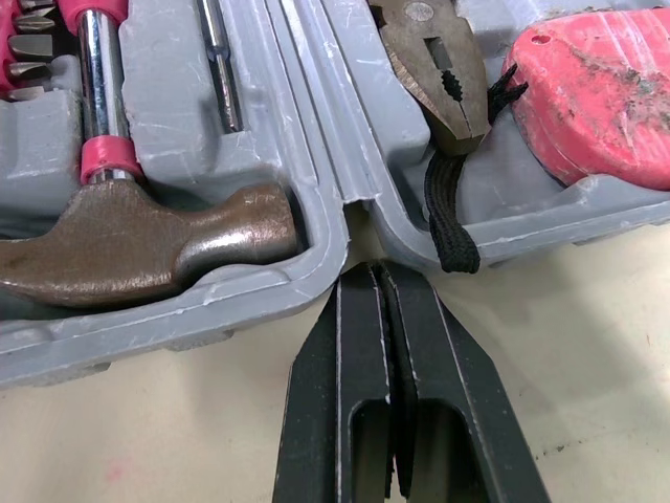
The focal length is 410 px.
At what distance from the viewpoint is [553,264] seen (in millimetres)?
106

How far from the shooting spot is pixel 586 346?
0.10 m

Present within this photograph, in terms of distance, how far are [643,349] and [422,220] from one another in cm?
6.6

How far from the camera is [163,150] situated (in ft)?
0.31

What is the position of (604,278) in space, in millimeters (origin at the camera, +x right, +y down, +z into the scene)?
(72, 7, 107)

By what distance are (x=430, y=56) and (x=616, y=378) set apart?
0.10 metres

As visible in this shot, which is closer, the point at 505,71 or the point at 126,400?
the point at 126,400

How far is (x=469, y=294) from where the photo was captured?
0.331ft

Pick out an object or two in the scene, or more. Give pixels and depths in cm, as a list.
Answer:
- hammer (136, 245): 8.3 cm

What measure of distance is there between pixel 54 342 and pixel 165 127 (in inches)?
2.05

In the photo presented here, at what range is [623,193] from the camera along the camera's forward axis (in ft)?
0.31

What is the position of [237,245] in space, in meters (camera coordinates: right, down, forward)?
(-0.020, -0.001, 0.086)

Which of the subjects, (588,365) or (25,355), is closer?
(25,355)

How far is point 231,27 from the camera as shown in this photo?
10.8cm

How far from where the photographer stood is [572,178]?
10.7 cm

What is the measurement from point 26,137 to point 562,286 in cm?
13.5

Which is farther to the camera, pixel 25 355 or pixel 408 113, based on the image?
pixel 408 113

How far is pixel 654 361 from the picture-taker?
0.10 meters
